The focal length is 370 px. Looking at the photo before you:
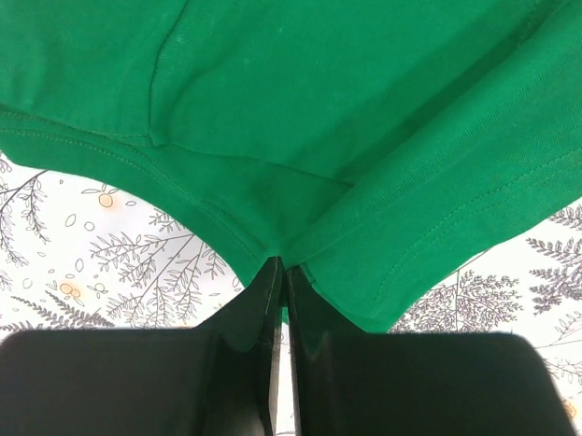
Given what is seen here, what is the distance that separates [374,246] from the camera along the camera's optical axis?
18.3 cm

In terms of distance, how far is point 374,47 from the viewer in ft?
0.48

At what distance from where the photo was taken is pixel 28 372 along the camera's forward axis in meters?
0.03

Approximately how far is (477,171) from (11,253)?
26.8 cm

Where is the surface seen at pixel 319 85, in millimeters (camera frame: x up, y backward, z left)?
(56, -156, -12)

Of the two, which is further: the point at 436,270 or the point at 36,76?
the point at 436,270

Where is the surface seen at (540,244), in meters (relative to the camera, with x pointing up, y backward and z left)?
(-0.014, -0.191, -0.130)

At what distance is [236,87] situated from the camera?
159mm

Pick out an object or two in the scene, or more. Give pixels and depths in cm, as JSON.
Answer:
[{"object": "hem", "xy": [234, 249], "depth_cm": 19.5}]

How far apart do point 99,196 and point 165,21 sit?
103 mm

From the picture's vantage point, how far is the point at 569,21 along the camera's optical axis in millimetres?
133

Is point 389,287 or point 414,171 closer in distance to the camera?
point 414,171

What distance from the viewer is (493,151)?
0.518 feet

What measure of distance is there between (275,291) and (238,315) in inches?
0.86

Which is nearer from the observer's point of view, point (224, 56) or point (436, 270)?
point (224, 56)

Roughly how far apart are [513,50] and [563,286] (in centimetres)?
13.4

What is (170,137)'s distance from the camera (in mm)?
168

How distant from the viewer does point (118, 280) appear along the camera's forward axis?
0.23m
